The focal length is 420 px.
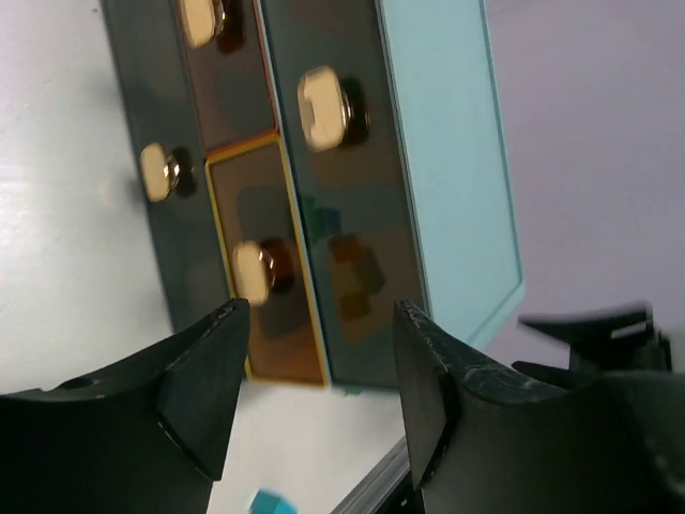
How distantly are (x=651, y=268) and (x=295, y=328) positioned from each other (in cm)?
68.3

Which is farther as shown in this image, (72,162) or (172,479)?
(72,162)

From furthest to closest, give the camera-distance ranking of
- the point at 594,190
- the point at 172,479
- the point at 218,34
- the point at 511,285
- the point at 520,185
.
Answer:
the point at 520,185 → the point at 594,190 → the point at 511,285 → the point at 218,34 → the point at 172,479

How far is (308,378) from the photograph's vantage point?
0.278 meters

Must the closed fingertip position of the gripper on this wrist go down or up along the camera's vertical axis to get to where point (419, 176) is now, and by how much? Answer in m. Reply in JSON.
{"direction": "up", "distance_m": 0.063}

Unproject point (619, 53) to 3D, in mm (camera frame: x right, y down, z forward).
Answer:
(461, -337, 673)

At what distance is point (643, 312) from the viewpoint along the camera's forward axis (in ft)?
1.356

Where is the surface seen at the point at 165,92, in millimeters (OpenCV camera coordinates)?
(-124, -123, 305)

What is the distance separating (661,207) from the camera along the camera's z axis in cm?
66.7

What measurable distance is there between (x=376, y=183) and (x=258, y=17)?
0.124m

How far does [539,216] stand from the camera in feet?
2.510

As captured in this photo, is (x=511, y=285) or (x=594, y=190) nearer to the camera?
(x=511, y=285)

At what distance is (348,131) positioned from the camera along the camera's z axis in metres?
0.229

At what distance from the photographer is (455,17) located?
0.320m

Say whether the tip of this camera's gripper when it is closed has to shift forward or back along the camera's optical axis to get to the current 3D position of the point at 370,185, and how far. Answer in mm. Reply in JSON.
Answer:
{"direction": "forward", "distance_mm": 79}

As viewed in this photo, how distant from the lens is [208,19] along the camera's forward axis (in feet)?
0.829

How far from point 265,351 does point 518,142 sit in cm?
67.3

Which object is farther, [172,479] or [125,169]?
[125,169]

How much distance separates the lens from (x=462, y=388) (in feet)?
0.234

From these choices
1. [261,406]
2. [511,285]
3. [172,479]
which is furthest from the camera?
[261,406]

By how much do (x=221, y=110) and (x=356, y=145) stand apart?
106 millimetres

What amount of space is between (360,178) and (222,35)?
13.4cm

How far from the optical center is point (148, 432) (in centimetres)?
7.0

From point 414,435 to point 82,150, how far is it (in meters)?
0.317

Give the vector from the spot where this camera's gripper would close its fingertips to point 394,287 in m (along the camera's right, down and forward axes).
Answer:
(0.038, -0.002, 0.083)

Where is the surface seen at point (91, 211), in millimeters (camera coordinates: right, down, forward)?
(-181, -37, 311)

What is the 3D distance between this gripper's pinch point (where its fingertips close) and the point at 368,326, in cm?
10.2
